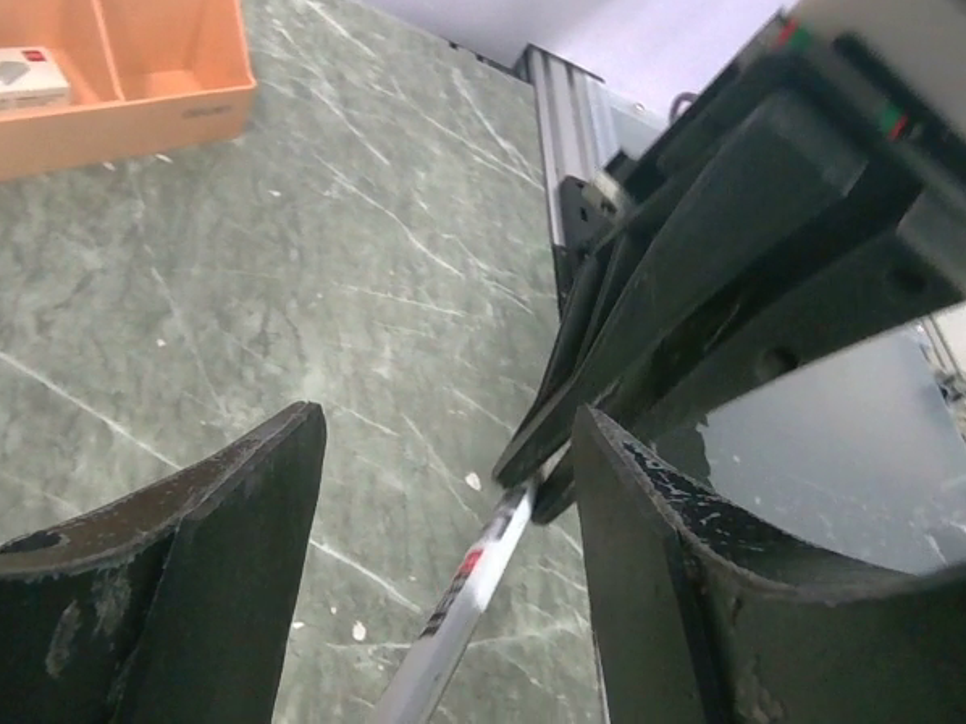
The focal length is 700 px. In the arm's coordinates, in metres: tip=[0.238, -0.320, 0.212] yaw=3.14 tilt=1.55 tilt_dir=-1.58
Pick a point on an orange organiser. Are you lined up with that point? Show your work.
Orange organiser: at (128, 12)
Going straight down, the gripper lands at: (249, 647)
Offset right in the image: about -0.146 m
Offset up in the image: about 0.312 m
Image right, in the arm's axes = (cos(yaw), sin(yaw)) = (cos(3.14), sin(3.14)) = (-1.000, 0.002)
Image up, in the arm's axes = (-sin(yaw), cos(yaw)) = (-0.002, -1.000)
Move = offset right * image right + offset up * image up = -0.146 * (-1.000, 0.002) + 0.312 * (-0.002, -1.000) = (0.145, -0.312) m
New position = tip + move = (0.238, -0.320) + (0.145, -0.312) = (0.383, -0.632) m
Distance to move = sqrt(0.145^2 + (-0.312)^2) = 0.344 m
Lined up (within 0.02 m)? 0.344 >= 0.02, so no
